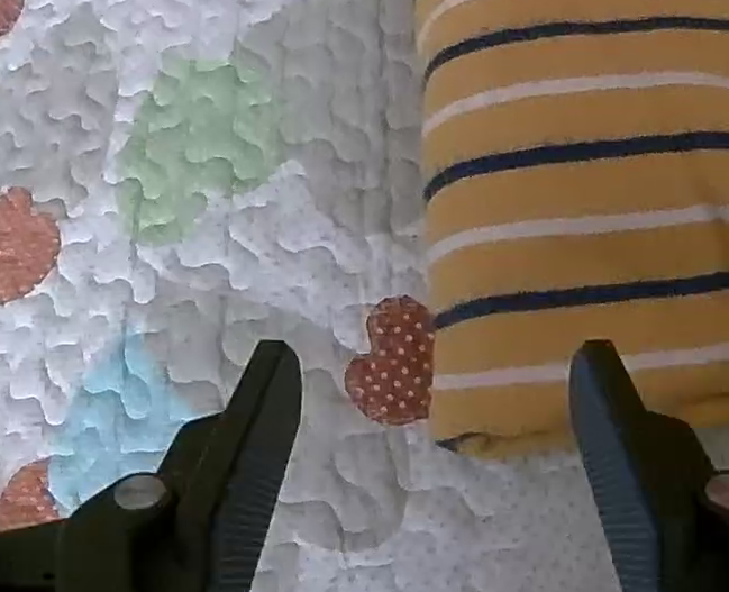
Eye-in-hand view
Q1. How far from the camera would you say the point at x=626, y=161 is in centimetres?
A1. about 18.7 centimeters

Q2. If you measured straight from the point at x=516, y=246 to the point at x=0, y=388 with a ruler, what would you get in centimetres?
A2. about 23.0 centimeters

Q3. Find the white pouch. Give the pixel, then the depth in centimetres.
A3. I don't see any white pouch in this image.

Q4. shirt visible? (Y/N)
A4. Y

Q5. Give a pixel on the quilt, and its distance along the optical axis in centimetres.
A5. x=15, y=140, 32.3 centimeters

